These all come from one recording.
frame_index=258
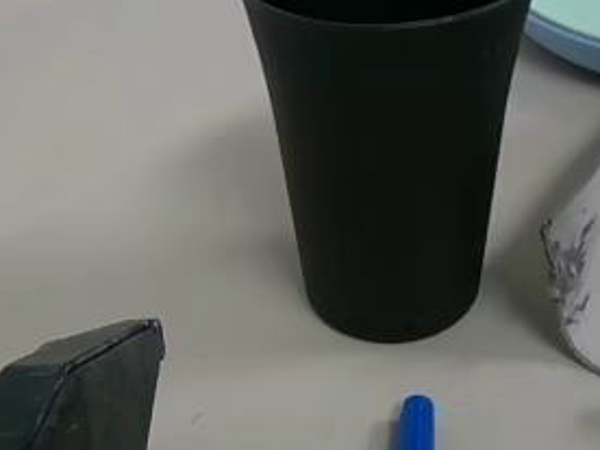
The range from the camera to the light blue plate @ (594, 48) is 38 centimeters.
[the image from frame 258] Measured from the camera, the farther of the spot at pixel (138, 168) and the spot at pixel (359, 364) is the spot at pixel (138, 168).
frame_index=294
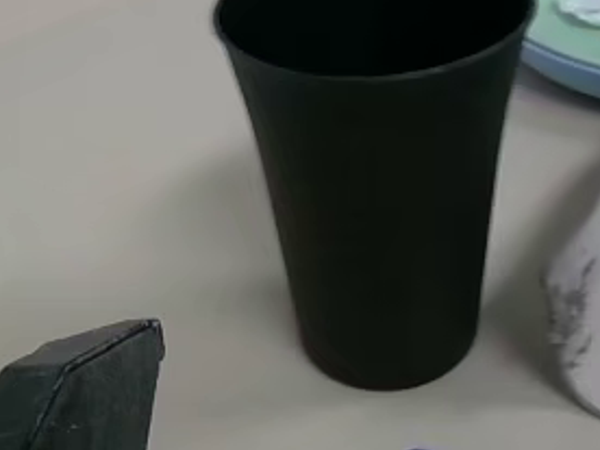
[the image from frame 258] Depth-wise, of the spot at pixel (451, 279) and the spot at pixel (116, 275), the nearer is the spot at pixel (451, 279).
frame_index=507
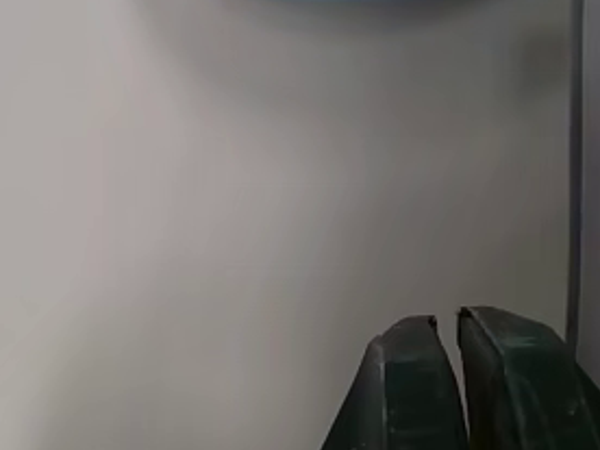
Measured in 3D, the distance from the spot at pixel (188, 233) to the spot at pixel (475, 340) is 13 centimeters.
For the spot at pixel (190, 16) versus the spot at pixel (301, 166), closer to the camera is the spot at pixel (301, 166).
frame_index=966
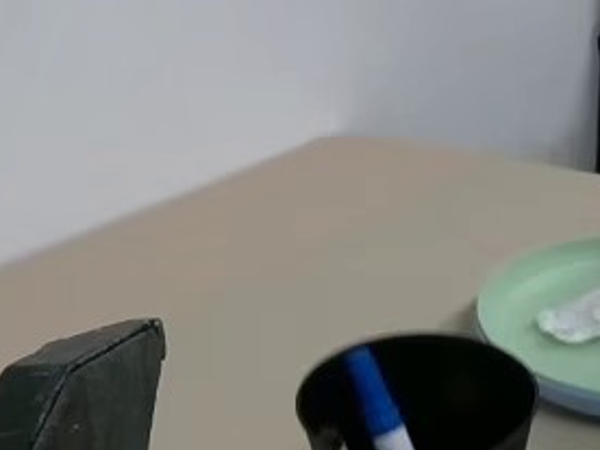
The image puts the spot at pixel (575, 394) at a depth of 43 centimeters.
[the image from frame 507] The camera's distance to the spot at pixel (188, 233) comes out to 20 centimeters.
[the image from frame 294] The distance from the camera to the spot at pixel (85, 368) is 8 centimeters.
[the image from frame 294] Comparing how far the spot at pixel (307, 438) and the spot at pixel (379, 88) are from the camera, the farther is the spot at pixel (307, 438).
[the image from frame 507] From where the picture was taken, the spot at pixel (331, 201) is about 18 centimeters away.
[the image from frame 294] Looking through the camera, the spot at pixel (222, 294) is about 30 centimeters away.
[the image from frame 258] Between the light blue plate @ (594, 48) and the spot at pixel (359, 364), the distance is 20 centimeters.
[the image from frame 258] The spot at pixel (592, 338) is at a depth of 25 centimeters.
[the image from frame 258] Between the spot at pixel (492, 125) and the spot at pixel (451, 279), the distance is 5 centimeters.
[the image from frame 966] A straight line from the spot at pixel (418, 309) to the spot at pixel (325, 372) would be 27 centimeters long.
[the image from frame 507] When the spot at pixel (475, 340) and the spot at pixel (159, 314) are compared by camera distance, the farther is the spot at pixel (159, 314).
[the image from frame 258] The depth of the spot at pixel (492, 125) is 24 centimeters.
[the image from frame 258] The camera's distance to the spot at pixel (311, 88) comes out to 22 centimeters.
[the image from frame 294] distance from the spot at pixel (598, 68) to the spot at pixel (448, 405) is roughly 19 centimeters
